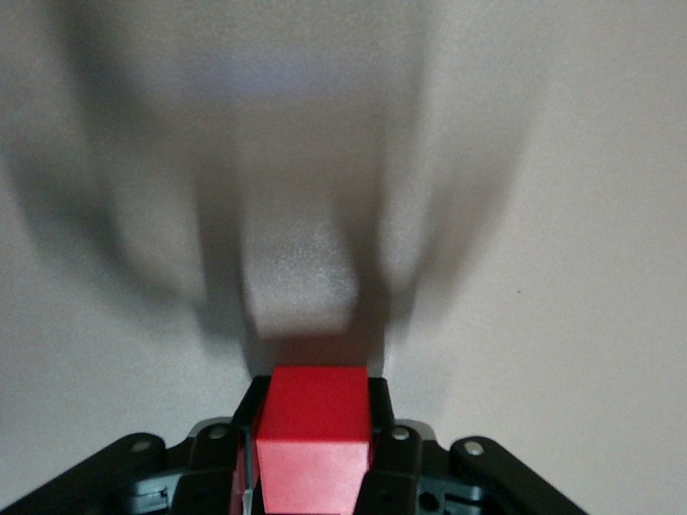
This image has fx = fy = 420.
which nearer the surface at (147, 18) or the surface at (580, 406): The surface at (147, 18)
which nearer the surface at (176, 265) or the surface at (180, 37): The surface at (180, 37)
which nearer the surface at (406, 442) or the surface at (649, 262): The surface at (406, 442)
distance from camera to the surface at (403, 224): 12.3 centimetres
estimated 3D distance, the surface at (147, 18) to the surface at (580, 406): 20.0 centimetres
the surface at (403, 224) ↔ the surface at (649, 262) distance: 8.5 centimetres
